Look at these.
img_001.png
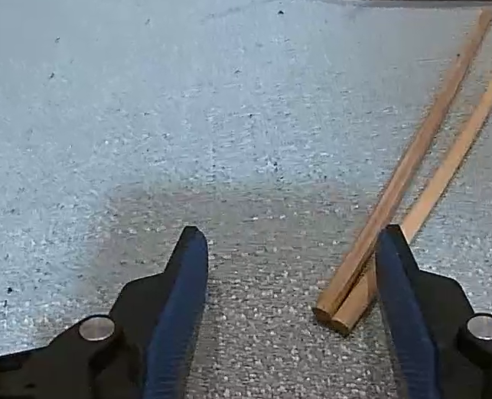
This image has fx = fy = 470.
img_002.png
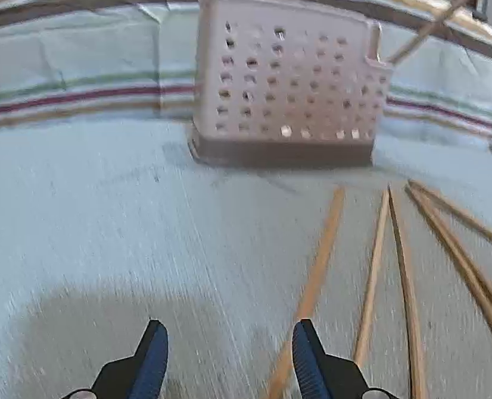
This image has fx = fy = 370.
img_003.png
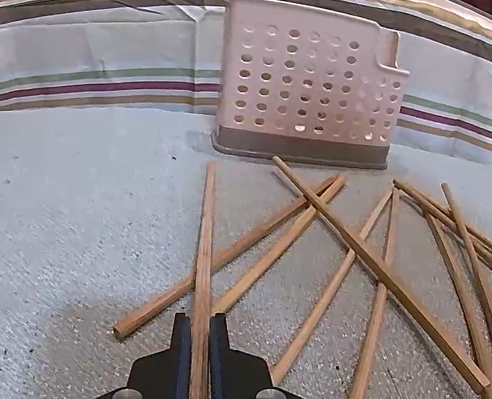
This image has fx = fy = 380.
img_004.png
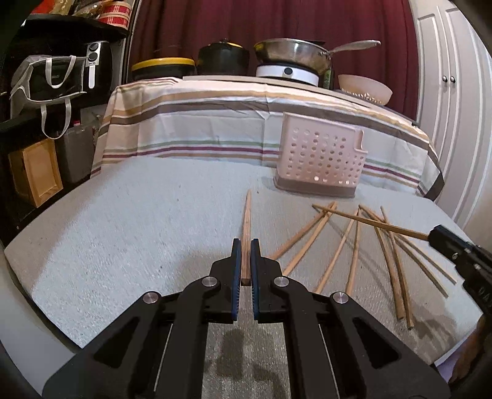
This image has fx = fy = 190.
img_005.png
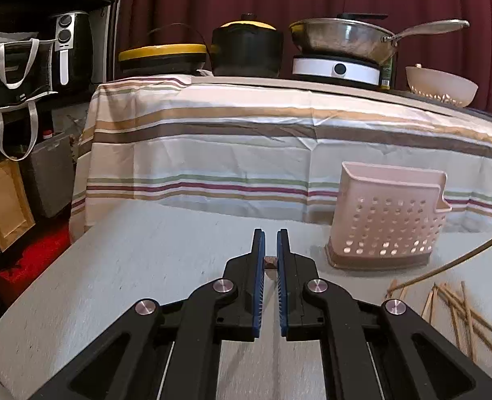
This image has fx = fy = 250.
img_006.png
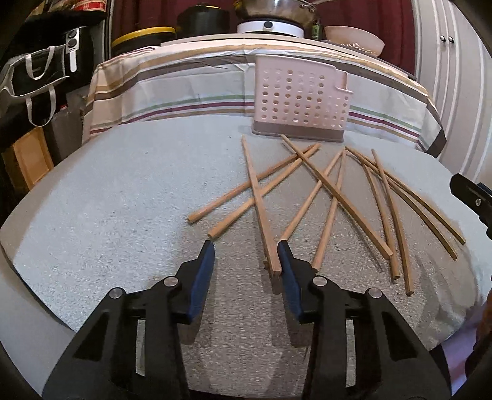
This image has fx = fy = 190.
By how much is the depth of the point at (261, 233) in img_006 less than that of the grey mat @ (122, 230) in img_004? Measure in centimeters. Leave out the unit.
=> 6.5
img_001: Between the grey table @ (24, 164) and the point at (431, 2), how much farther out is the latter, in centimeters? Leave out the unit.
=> 9.0
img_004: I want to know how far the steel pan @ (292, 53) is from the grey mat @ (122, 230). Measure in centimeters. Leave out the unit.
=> 68.8
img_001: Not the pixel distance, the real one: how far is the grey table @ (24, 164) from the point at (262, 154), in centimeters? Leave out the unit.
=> 9.9
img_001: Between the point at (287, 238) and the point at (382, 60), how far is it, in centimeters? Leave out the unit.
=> 12.2
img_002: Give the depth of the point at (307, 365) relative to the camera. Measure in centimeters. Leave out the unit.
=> 9.6
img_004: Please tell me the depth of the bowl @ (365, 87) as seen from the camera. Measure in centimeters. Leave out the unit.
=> 47.9
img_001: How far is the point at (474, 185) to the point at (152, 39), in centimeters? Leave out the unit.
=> 19.0
